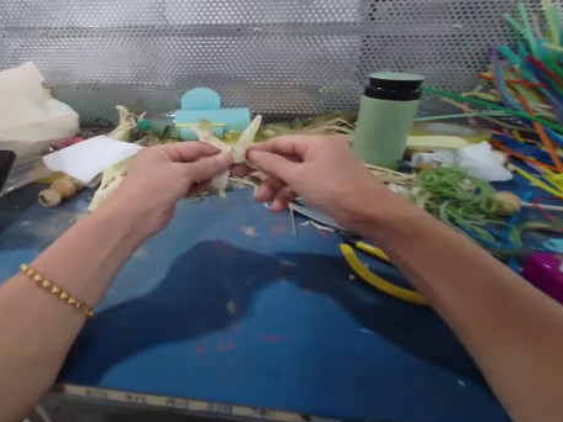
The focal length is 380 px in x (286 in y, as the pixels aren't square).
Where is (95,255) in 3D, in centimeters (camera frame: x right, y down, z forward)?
(-12.5, 4.5, 26.0)

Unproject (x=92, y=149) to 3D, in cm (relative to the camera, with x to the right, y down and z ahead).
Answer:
(-25.3, -10.3, 48.5)

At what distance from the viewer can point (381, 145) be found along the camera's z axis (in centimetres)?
59.5

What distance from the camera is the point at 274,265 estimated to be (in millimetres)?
401

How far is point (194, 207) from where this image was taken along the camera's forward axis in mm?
472

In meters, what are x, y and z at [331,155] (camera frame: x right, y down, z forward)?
(0.037, -0.056, 0.313)

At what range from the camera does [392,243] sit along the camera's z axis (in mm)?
301

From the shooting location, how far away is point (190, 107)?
692mm

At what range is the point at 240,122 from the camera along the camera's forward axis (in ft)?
2.277

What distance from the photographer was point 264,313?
13.55 inches

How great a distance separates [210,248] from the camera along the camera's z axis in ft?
1.336

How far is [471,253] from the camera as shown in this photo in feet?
0.949
